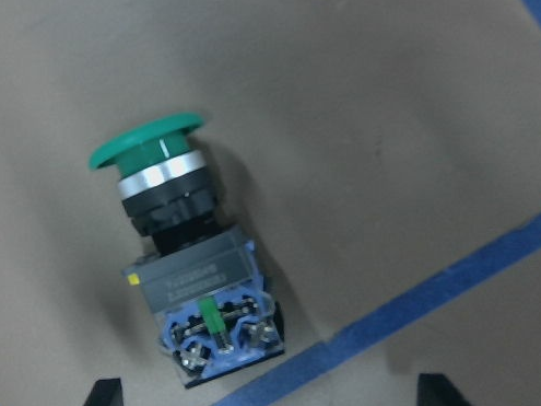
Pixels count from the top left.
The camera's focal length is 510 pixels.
Camera view: the green button at pixel 186,274 left or right of the gripper? -> Pretty sure it's left.
What vertical offset, in the gripper frame, lies between the green button at pixel 186,274 and the gripper's approach axis? -> Nudge it 3.6 cm up.
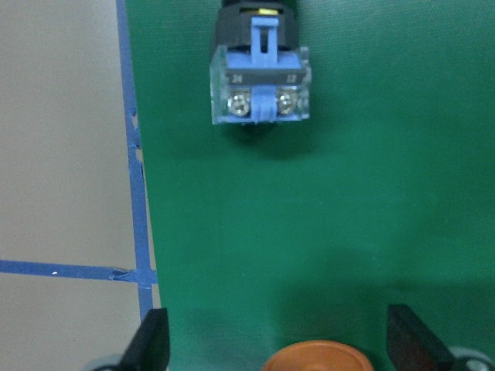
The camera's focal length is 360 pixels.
Camera view: the orange cylinder at pixel 312,357 left or right of the gripper? -> Pretty sure it's right.
What vertical offset, in the gripper frame, lies between the yellow button at pixel 260,74 and the gripper's approach axis? -> Nudge it 10.2 cm up.
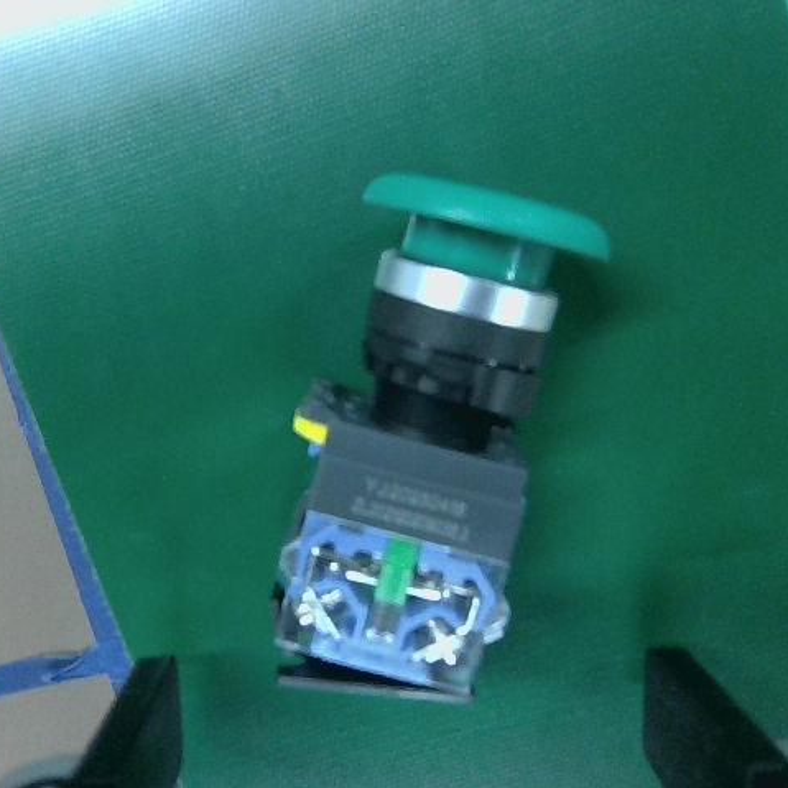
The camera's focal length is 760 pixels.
Camera view: the finely ribbed dark-green belt at pixel 152,247 left or right of the gripper? -> Pretty sure it's left.
What vertical offset, in the gripper frame, lies between the green button at pixel 438,477 and the gripper's approach axis? -> Nudge it 5.2 cm up.
